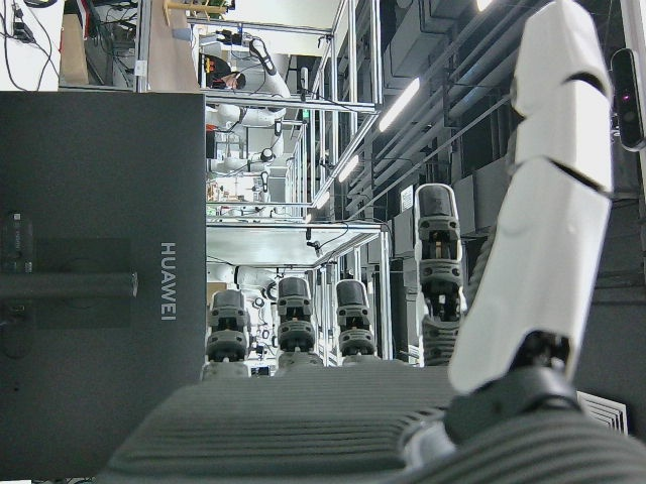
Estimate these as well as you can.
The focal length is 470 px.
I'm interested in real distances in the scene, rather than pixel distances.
- The point at (x=532, y=407) to the point at (x=411, y=390), how far?
- 1.3 inches
- Out of the point at (x=313, y=101) and the point at (x=411, y=390), which is closer in?
- The point at (x=411, y=390)
- How far back from the lens is the point at (x=192, y=446)?
- 3.2 inches
- Depth estimate for the point at (x=411, y=430), please.
- 3.2 inches
- Q: distance between the point at (x=593, y=140) and the point at (x=192, y=446)?
- 3.5 inches
- What's the camera depth reading for the point at (x=532, y=407)?
- 2.7 inches
- Report the depth value at the point at (x=593, y=140).
- 3.3 inches
